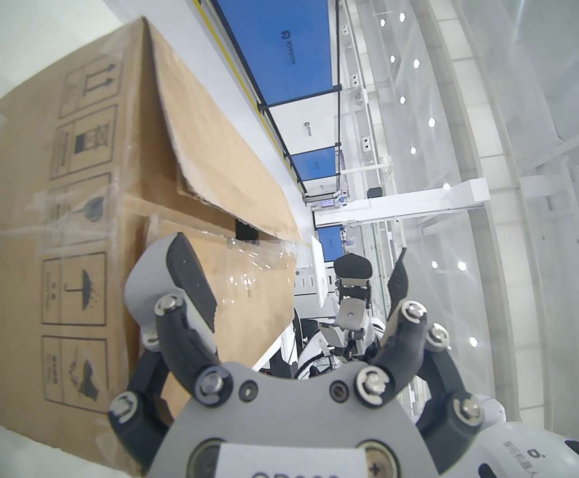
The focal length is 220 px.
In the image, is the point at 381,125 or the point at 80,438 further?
the point at 381,125

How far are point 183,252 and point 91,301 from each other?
4.8 cm

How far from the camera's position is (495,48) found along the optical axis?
384.8 centimetres

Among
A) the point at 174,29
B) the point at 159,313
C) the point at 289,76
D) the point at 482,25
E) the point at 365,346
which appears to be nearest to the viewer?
the point at 159,313

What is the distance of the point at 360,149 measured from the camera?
19.379ft

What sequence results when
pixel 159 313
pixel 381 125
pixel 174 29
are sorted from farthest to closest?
pixel 381 125
pixel 174 29
pixel 159 313

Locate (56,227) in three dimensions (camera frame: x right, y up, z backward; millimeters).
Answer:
(-123, 6, -103)

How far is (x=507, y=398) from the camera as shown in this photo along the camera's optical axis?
15.502ft

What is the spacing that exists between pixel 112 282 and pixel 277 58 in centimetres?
296.3

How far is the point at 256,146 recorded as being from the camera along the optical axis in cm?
276.6

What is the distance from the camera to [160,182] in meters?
0.118

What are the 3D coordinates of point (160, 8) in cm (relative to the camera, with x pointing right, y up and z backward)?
(-84.3, 142.5, -120.8)

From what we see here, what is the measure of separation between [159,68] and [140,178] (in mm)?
60

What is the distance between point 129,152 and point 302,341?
243.1 centimetres

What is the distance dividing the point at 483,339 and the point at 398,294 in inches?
292.70

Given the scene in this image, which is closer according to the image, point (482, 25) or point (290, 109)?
point (290, 109)

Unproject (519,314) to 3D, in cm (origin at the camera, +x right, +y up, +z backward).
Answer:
(511.4, -174.4, -455.6)

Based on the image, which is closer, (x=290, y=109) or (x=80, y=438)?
(x=80, y=438)

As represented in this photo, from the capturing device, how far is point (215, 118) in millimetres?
169

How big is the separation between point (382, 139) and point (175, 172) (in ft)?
23.695

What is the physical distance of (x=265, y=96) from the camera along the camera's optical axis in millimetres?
2799

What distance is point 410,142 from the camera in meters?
6.156

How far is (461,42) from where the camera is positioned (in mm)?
4393
